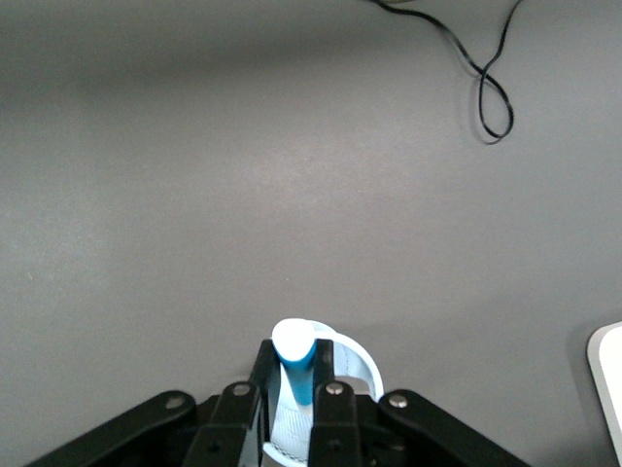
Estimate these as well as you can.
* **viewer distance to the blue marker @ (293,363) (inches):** 5.5
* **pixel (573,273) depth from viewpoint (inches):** 15.3
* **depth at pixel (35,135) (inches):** 13.1
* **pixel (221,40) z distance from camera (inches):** 14.4
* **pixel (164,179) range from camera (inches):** 13.5
